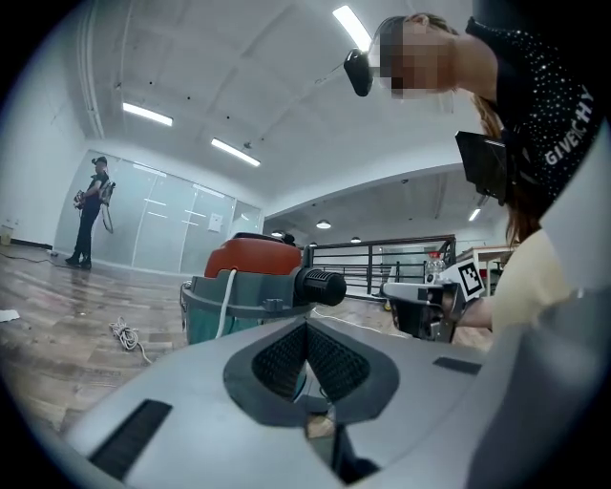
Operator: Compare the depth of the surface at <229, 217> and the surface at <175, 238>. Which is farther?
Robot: the surface at <229, 217>
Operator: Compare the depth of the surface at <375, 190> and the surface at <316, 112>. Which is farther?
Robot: the surface at <375, 190>
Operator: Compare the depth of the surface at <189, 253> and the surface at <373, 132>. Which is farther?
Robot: the surface at <189, 253>
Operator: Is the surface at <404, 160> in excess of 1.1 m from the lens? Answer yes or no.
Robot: yes
